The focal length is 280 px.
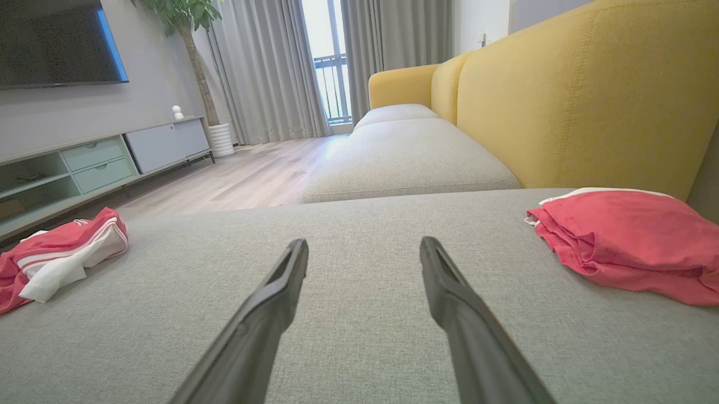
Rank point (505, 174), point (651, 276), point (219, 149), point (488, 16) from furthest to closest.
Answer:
1. point (219, 149)
2. point (488, 16)
3. point (505, 174)
4. point (651, 276)

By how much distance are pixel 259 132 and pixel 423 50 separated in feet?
7.868

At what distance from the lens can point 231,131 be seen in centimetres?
393.4

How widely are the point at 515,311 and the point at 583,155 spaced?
1.621 feet

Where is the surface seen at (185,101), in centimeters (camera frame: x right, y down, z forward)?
(-197.0, -138.9, 306.7)

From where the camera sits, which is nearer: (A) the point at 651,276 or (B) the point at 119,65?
(A) the point at 651,276

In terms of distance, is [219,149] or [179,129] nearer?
[179,129]

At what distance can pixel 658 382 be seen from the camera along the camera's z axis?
0.170 m

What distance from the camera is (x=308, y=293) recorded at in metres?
0.276

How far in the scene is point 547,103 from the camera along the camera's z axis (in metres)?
0.569

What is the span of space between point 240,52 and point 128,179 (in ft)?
7.792

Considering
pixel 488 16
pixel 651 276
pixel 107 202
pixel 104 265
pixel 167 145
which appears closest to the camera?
pixel 651 276

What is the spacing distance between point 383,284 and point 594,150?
1.806 feet

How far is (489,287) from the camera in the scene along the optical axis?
0.257 meters

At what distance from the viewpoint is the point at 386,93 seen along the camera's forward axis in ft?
8.847

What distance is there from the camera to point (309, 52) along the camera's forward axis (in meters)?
3.424

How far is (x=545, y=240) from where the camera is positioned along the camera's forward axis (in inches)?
12.37

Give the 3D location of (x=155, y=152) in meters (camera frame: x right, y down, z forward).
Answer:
(-1.703, -0.601, 2.270)

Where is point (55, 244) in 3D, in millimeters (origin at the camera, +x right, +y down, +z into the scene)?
(-438, 30, 377)

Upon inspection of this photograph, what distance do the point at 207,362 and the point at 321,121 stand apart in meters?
3.986

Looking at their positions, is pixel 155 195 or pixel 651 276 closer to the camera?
pixel 651 276

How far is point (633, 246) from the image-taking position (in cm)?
23.6

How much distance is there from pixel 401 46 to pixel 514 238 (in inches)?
143.46
